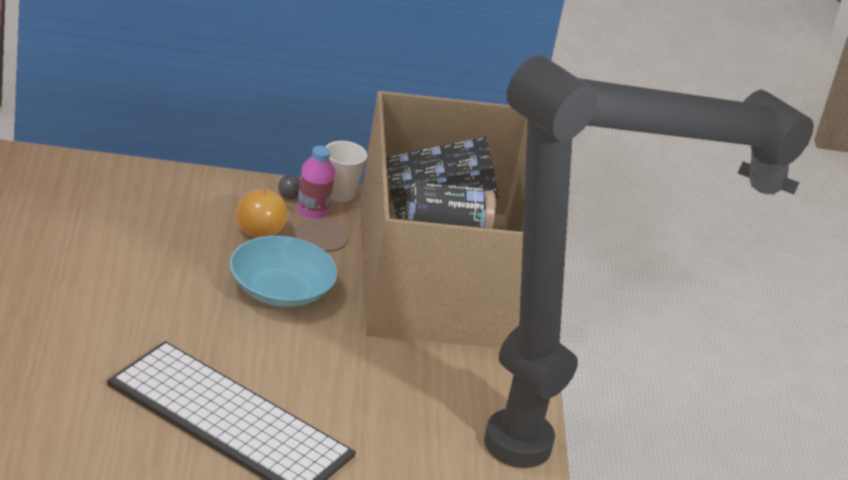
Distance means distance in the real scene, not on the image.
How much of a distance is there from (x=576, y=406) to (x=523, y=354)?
1.312m

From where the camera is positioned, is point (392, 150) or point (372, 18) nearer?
point (392, 150)

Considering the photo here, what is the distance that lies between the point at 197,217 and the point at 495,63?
0.708 meters

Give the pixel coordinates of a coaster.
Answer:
(322, 234)

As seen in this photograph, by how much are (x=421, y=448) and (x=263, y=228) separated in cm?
52.8

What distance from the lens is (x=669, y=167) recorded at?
4824 millimetres

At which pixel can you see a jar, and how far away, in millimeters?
(450, 205), 2956 millimeters

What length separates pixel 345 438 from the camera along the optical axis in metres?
2.771

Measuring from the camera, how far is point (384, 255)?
2.890 m

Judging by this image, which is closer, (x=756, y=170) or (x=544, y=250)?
(x=544, y=250)

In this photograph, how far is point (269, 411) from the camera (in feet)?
9.095

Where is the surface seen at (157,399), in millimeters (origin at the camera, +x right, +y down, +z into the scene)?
(-386, 231, 2755)

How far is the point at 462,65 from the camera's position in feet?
11.694

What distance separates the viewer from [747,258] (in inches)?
178.58

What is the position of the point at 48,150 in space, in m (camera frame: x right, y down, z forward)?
(-0.644, -0.153, 3.264)

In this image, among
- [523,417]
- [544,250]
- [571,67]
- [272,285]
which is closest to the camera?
[544,250]

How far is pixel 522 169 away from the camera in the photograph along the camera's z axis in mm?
3188

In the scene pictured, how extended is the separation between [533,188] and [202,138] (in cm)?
131.8

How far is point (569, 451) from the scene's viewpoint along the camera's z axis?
3853mm
